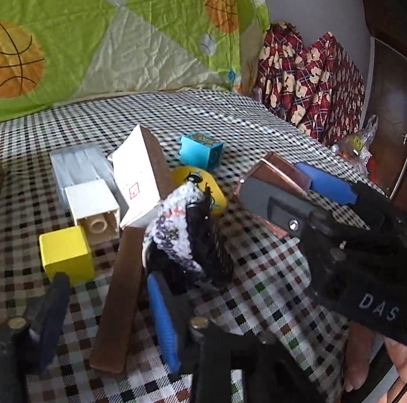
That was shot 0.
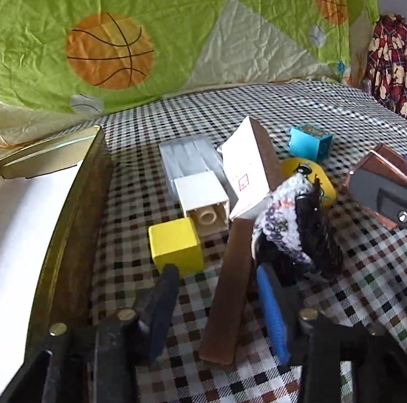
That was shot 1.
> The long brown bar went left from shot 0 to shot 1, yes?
No.
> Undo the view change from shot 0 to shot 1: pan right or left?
Right.
